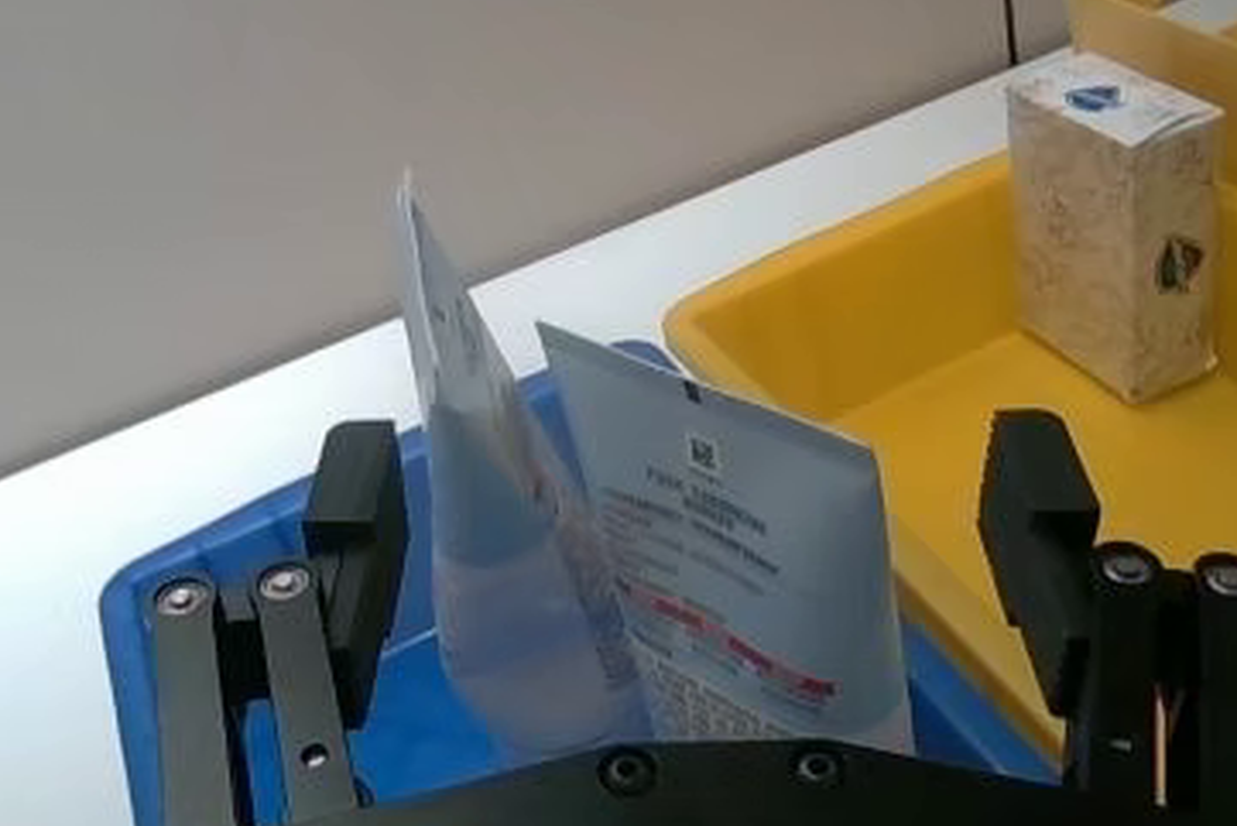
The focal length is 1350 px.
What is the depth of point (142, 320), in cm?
54.0
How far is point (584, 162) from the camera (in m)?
0.61
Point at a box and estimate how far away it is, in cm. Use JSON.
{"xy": [1111, 149], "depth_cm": 40.4}
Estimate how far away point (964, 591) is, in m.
0.31
